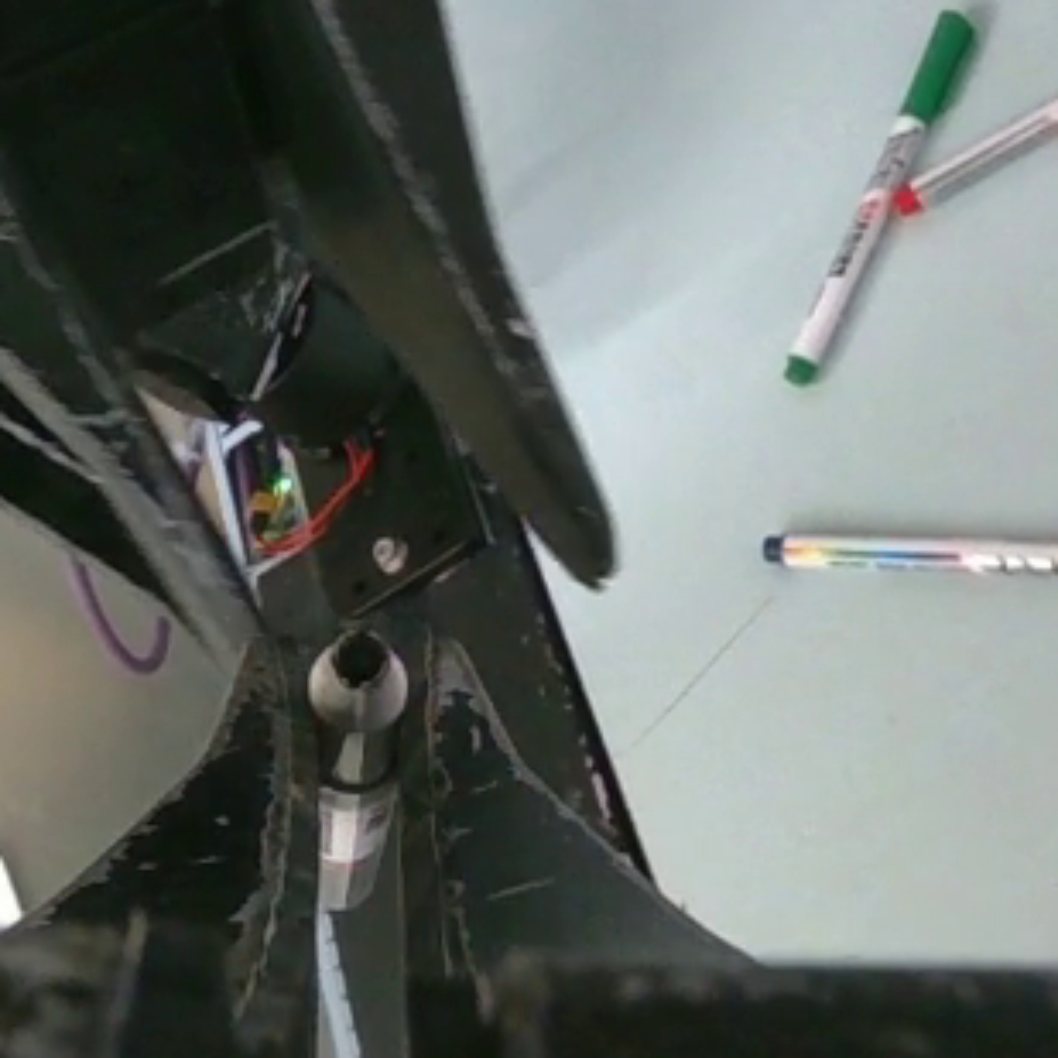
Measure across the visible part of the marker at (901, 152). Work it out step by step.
Physical size ≈ 13.9 cm
Edge pixels: (797, 385), (961, 20)
Size in the image = √((961 - 797)² + (385 - 20)²) = 400 px
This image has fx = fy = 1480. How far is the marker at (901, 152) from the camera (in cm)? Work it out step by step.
Distance from the camera = focal length · physical size / size in the image = 1480 · 13.9 / 400 = 51.4 cm
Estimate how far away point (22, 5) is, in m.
0.179
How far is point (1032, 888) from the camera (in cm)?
40.3
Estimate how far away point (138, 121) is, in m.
0.198
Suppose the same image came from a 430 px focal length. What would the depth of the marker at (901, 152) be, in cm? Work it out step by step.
Distance from the camera = focal length · physical size / size in the image = 430 · 13.9 / 400 = 14.9 cm
